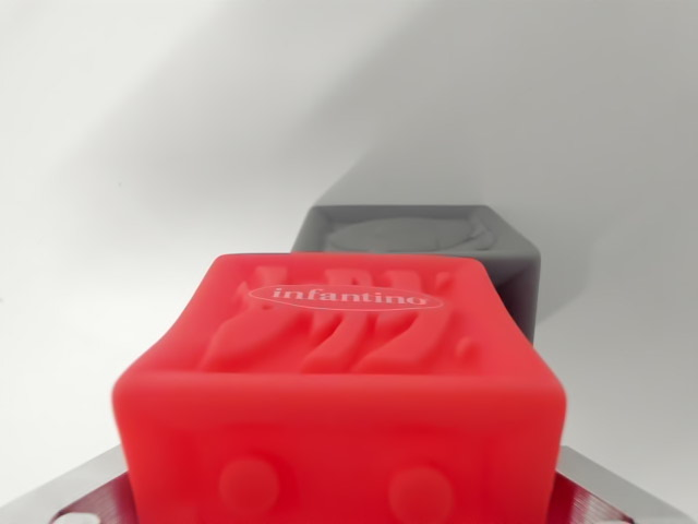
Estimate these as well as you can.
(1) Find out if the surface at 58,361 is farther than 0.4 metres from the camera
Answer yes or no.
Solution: no
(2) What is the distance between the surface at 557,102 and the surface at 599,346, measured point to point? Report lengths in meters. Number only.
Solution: 0.079
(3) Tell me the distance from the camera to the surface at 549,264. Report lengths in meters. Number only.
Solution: 0.173
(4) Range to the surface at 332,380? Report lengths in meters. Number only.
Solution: 0.071
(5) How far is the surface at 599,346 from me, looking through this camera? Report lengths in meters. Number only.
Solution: 0.181
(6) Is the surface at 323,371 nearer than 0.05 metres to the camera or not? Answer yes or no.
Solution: no
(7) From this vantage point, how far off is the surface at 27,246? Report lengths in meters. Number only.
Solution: 0.173
